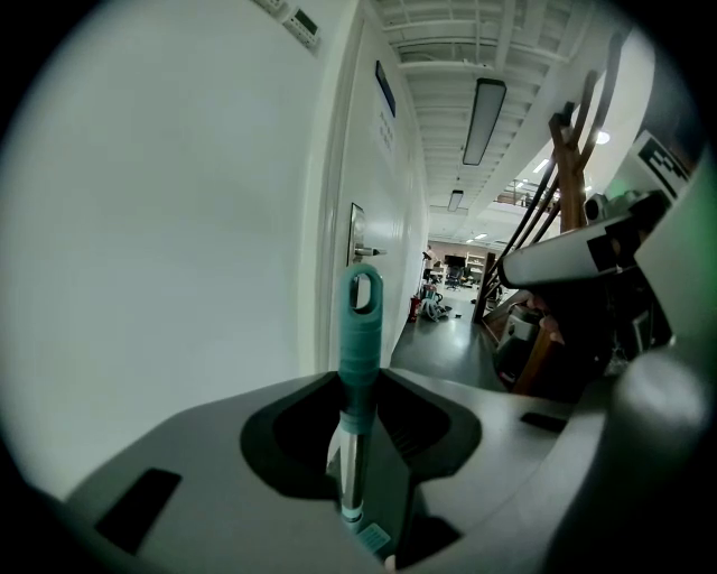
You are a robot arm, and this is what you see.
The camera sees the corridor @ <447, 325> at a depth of 2524 mm.
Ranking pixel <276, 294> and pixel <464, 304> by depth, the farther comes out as pixel <464, 304>.
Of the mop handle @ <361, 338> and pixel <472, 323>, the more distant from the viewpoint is pixel <472, 323>.
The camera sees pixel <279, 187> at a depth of 218 mm.
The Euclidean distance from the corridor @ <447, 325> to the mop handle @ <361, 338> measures 2877 mm.
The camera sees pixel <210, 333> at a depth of 160 mm.
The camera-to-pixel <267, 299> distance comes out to 241 mm.
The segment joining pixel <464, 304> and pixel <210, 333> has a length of 4228 mm.
